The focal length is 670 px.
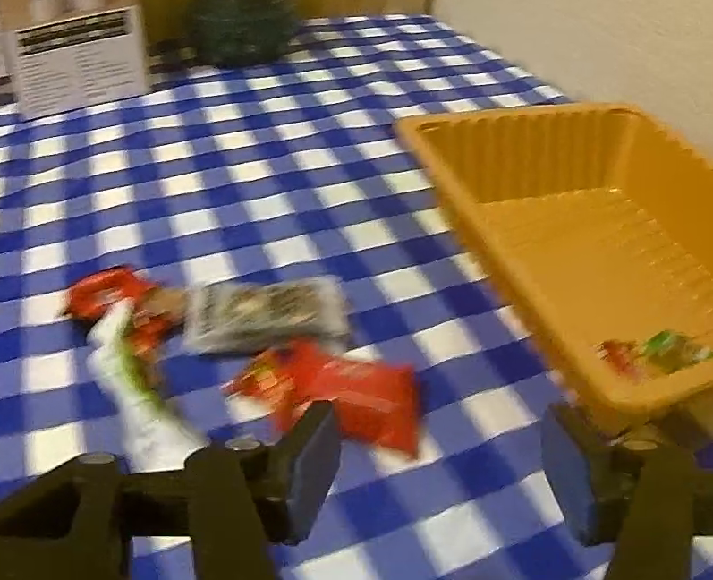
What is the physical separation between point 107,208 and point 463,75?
0.399 meters

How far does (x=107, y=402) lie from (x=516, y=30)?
0.593 metres

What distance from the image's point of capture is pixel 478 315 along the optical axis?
0.389 m

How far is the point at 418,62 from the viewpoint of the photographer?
27.85 inches

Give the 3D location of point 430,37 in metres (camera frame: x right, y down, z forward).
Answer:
(0.086, -0.307, 0.771)

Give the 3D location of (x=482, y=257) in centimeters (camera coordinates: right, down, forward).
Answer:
(7.7, -2.0, 40.4)

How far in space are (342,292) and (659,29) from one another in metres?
0.374

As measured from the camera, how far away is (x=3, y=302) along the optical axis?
386 millimetres

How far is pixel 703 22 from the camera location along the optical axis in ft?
1.535

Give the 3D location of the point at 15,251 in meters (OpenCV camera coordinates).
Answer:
(-0.240, -0.023, 0.426)

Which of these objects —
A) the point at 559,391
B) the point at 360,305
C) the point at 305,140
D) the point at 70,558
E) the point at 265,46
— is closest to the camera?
the point at 70,558

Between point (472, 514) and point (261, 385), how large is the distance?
0.385 feet

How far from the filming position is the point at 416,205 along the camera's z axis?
0.483 metres

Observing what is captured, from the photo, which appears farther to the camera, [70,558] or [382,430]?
[382,430]

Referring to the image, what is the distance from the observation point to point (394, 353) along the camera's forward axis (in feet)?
1.194

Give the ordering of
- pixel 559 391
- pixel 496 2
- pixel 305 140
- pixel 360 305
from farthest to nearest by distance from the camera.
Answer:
pixel 496 2 → pixel 305 140 → pixel 360 305 → pixel 559 391

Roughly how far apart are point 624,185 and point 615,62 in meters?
0.157

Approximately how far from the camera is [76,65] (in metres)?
0.574

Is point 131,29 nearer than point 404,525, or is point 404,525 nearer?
point 404,525

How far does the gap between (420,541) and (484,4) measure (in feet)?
2.164

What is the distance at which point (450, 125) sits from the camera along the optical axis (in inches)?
17.72

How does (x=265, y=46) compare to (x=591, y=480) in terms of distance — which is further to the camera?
(x=265, y=46)

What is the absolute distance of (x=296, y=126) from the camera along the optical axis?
0.573 meters
